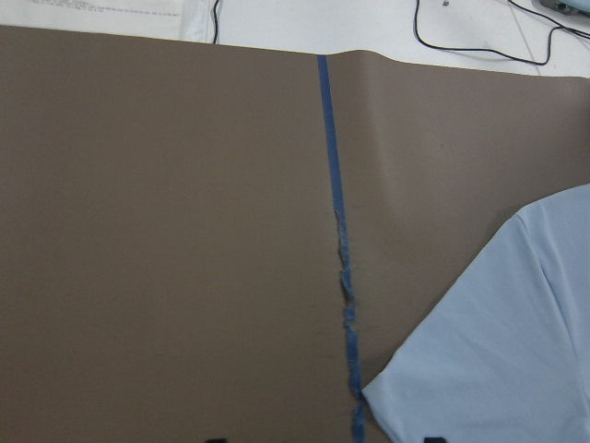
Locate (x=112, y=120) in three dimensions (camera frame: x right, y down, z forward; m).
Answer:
(-0.139, -0.078, 0.325)

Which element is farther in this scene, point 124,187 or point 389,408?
point 124,187

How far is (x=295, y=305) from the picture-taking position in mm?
294

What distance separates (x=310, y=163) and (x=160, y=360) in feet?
0.60

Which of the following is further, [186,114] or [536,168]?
[536,168]

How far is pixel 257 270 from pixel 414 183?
0.513 feet

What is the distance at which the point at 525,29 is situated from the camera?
2.200 ft

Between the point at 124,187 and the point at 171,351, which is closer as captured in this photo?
the point at 171,351

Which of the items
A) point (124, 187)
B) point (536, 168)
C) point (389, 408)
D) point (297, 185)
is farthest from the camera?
point (536, 168)

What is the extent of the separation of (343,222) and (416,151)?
0.343ft

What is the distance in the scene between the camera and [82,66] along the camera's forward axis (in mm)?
339

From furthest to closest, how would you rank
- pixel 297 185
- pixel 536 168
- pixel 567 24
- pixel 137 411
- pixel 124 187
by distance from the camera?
pixel 567 24
pixel 536 168
pixel 297 185
pixel 124 187
pixel 137 411

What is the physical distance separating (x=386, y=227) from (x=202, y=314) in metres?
0.15

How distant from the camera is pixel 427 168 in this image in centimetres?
37.1

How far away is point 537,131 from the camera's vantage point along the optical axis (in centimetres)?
42.3

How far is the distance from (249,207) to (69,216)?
0.398 ft

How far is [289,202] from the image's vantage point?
327 millimetres

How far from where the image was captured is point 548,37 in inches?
26.61

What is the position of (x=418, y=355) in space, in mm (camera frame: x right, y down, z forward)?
(85, 91, 297)

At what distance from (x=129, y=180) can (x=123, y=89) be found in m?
0.08

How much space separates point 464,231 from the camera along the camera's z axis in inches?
13.86

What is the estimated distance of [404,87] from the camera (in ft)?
1.34

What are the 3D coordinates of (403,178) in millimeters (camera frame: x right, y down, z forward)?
(91, -38, 361)
